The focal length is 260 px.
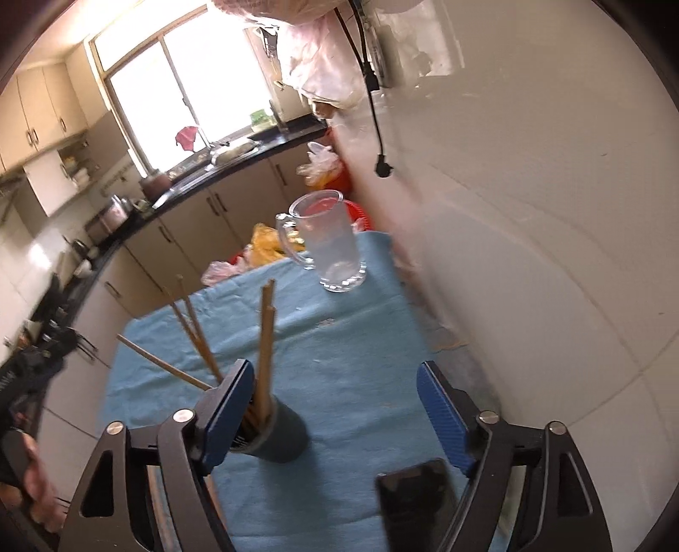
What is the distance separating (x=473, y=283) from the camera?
0.374m

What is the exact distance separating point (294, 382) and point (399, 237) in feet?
1.758

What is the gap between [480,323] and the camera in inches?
15.35

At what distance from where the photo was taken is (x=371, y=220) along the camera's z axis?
1032mm

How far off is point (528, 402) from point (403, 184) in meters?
0.479

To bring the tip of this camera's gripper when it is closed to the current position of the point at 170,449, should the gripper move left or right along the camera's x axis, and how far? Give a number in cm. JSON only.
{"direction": "left", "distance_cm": 4.8}

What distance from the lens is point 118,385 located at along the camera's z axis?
1.391 ft

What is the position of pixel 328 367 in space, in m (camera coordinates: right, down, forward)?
(-0.009, 0.101, 0.347)

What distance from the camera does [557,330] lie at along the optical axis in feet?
0.634

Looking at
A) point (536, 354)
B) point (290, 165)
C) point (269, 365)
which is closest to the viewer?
point (269, 365)

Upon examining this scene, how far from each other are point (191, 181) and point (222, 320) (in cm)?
131.2

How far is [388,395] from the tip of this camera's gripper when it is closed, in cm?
20.0

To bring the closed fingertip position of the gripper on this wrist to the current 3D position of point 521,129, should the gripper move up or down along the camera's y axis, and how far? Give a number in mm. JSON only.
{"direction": "up", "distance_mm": 179}

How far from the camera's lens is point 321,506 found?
0.724ft

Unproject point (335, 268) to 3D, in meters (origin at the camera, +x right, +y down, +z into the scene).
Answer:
(0.002, -0.039, 0.413)

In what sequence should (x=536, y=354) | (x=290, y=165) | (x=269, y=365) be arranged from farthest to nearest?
(x=290, y=165) > (x=536, y=354) > (x=269, y=365)

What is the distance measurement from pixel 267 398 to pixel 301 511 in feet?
0.512

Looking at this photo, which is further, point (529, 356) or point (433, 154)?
point (433, 154)

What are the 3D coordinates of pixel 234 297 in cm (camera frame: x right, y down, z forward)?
(-20.7, 0.9, 51.0)

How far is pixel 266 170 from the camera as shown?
122.9 centimetres

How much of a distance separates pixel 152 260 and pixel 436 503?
1.827 metres

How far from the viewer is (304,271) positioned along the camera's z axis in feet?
1.639

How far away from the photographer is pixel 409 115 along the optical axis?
13.15 inches

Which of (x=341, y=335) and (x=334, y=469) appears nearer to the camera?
(x=334, y=469)

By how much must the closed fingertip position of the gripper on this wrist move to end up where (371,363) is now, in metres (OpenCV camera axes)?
(0.047, 0.056, 0.205)

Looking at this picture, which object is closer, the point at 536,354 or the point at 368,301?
the point at 536,354

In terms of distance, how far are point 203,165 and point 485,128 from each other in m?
1.879
